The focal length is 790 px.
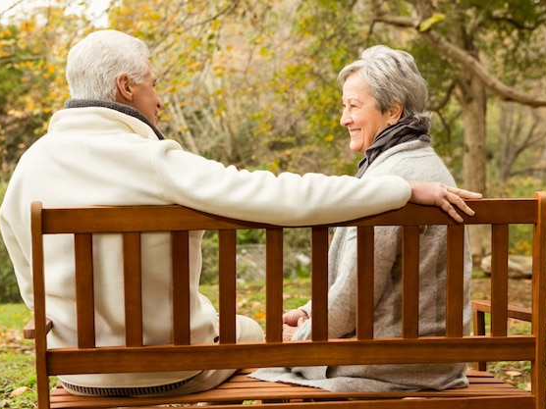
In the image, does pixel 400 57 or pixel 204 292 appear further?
pixel 204 292

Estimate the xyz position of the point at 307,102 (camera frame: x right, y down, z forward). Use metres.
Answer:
(0.48, -1.41, 10.88)

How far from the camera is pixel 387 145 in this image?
2.93m

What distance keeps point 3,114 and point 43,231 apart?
15.4m

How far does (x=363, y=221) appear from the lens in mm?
2391

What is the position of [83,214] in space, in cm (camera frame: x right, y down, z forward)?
(-55, 3, 229)

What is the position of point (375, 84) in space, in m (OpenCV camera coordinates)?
(0.39, -0.46, 3.01)

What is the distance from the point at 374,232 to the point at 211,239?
10.3 m

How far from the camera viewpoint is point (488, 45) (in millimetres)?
13599

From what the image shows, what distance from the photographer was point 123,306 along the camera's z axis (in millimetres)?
2469

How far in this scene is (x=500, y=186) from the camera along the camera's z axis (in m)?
19.7

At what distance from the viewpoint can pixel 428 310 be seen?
277 centimetres

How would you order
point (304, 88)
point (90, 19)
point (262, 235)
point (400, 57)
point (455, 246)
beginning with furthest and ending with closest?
point (262, 235) > point (304, 88) > point (90, 19) > point (400, 57) > point (455, 246)

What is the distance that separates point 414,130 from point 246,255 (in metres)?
10.5

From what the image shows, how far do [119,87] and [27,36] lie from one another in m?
8.28

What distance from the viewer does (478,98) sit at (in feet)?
44.2

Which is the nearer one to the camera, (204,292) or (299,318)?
(299,318)

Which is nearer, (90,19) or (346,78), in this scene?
(346,78)

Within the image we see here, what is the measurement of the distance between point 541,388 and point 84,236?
5.00 feet

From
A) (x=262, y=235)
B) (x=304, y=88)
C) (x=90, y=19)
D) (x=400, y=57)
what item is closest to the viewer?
(x=400, y=57)

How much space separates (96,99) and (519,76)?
45.3ft

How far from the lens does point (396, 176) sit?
2.52 meters

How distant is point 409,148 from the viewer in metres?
2.88
